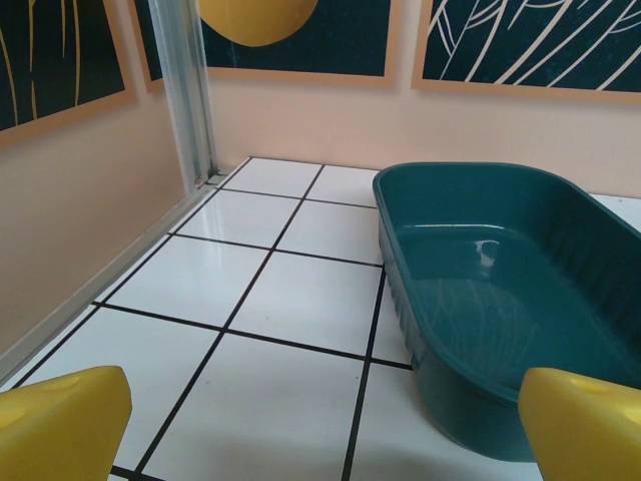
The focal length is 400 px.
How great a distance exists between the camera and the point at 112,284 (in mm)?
330

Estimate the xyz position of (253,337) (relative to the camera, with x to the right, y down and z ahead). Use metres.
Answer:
(-0.043, 0.063, 0.266)

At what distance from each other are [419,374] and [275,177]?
1.044 feet

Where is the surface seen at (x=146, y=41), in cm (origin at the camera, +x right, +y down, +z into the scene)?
(-18.4, -21.5, 41.9)

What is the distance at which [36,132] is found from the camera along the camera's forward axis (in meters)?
0.310

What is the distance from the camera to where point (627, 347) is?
252mm

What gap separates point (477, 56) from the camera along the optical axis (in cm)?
40.7

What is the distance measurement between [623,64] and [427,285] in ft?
0.994

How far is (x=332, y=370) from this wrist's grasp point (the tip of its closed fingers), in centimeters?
15.7

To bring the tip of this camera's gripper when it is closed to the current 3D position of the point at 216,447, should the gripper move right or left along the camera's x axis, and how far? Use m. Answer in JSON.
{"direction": "left", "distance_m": 0.054}

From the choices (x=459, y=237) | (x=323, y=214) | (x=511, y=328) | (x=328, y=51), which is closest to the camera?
(x=511, y=328)

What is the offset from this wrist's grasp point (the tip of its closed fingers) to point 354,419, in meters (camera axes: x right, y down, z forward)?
(0.018, 0.063, 0.123)

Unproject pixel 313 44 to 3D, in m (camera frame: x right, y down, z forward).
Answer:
(-0.005, -0.221, 0.440)

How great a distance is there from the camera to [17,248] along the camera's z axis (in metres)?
0.304

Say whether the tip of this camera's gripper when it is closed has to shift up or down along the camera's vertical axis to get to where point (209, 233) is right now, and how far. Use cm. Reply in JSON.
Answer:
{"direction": "up", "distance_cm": 4.2}

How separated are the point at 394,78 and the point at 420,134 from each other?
0.070 metres

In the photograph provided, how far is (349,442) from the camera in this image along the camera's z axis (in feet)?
0.676

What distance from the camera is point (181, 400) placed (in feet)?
0.742

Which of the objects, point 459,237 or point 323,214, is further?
point 323,214

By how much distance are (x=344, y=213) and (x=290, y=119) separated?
0.535ft

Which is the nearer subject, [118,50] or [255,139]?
[118,50]

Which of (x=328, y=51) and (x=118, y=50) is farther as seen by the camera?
(x=328, y=51)

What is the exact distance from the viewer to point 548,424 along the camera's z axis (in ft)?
0.277

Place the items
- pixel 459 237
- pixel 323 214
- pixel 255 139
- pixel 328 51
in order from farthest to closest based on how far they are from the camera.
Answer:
pixel 255 139
pixel 328 51
pixel 323 214
pixel 459 237

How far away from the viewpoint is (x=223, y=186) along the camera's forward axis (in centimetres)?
45.7

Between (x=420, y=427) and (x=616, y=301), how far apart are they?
173 mm

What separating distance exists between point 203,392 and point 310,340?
0.244 feet
